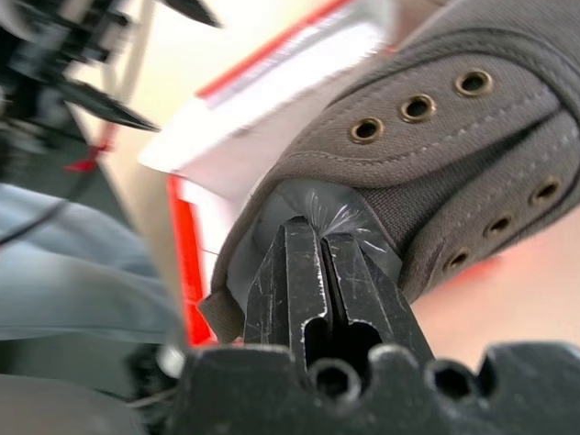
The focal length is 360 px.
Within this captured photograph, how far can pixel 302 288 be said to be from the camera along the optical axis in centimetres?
6.6

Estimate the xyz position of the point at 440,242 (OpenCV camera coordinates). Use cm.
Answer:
(4.0, 0.7, 9.7)

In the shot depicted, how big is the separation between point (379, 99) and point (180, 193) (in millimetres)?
218

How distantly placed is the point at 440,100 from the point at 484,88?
0.011 m

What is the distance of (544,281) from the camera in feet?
0.752

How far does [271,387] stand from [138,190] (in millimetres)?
386

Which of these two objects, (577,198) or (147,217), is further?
(147,217)

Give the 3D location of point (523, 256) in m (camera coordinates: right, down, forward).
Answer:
(0.154, 0.026, 0.237)

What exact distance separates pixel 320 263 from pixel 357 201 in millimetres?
30

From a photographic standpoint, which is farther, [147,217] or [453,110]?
[147,217]

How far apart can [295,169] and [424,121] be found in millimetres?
36

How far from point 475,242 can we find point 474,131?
3.4 cm

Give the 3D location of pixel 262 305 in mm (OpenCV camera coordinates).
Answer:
(-5, 17, 69)

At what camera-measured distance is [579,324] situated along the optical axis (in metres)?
0.217

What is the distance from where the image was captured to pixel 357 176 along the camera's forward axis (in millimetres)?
94

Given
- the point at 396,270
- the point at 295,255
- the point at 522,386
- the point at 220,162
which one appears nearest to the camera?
the point at 522,386

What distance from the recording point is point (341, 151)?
0.097 metres

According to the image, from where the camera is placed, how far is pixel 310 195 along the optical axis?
101 mm

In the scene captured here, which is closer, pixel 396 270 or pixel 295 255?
pixel 295 255

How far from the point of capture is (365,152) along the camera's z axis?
9.4cm

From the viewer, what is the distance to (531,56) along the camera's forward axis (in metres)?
0.094

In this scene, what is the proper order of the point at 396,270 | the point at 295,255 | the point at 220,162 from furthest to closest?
the point at 220,162 → the point at 396,270 → the point at 295,255

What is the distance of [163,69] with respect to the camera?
0.415m
